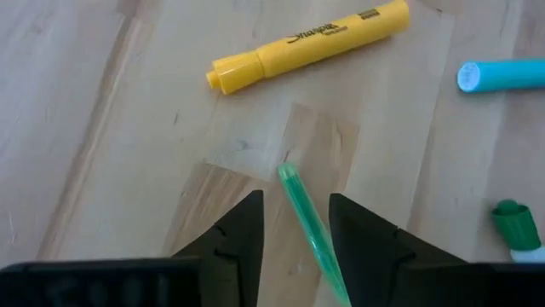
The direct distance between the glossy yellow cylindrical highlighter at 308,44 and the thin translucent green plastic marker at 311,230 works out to 9.5 centimeters.
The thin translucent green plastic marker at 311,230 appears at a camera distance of 14.3 centimeters.
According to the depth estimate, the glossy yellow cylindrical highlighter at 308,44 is 14.1 centimeters from the camera.
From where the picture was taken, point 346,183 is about 15.3 centimeters away.
